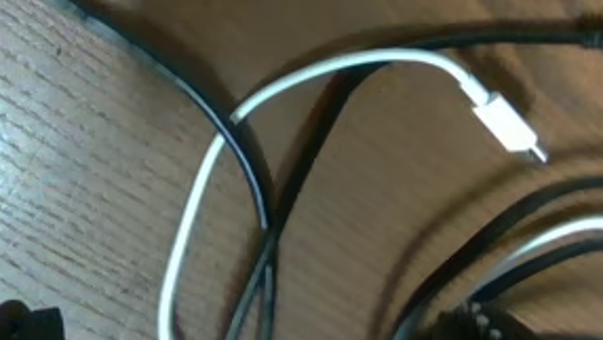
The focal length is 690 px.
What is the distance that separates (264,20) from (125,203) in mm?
61

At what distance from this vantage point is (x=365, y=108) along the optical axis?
7.45 inches

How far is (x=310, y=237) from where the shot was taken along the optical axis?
198mm

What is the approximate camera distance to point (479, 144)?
202 millimetres

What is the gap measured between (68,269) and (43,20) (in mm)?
67

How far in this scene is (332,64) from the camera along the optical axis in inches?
7.13

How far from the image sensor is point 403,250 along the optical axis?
20.8 cm

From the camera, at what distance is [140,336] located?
7.69 inches

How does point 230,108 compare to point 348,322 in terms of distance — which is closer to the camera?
point 230,108

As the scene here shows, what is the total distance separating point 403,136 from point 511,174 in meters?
0.04

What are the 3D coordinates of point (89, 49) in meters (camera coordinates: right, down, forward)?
(-0.053, -0.030, 0.165)

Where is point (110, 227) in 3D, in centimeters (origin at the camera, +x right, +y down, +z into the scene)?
(-5.1, 1.5, 18.2)

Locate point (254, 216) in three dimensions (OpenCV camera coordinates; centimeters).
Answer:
(-1.3, 1.2, 19.2)

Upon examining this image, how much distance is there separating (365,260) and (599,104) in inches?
3.29

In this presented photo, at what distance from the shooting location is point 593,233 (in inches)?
8.80

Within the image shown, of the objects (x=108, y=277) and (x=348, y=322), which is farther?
(x=348, y=322)

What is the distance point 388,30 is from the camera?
0.18 meters

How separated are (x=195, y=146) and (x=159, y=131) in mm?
10

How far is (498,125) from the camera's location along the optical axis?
201 mm
